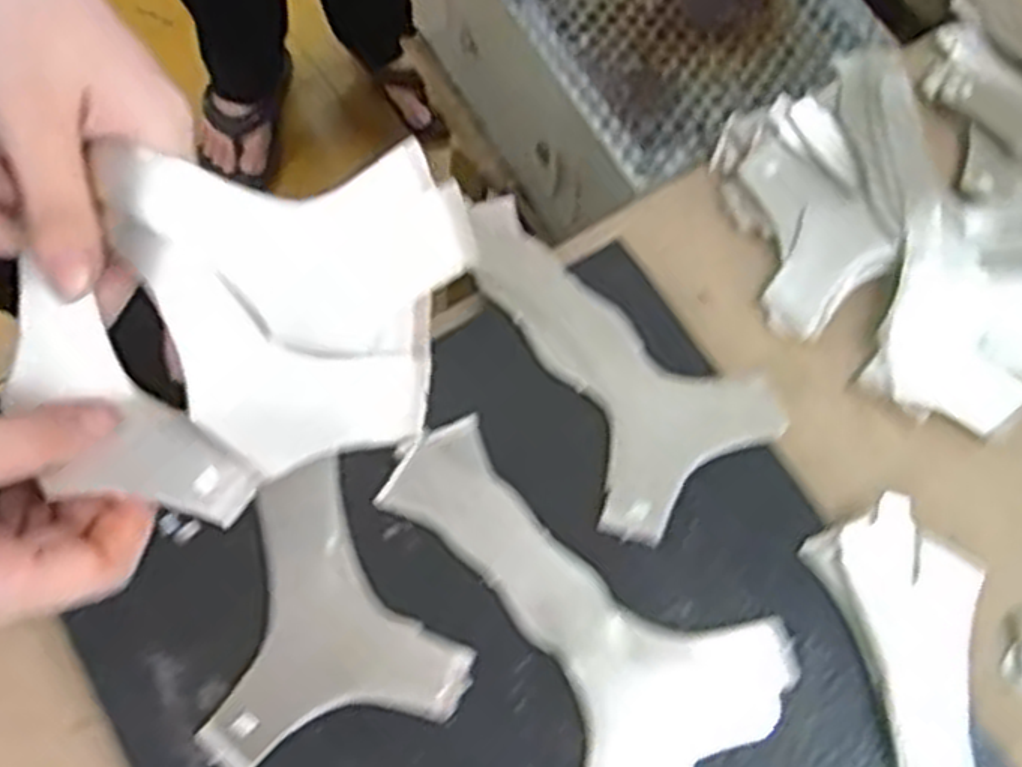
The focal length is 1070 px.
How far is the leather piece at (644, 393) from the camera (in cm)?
51.1
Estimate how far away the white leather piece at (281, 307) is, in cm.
35.7
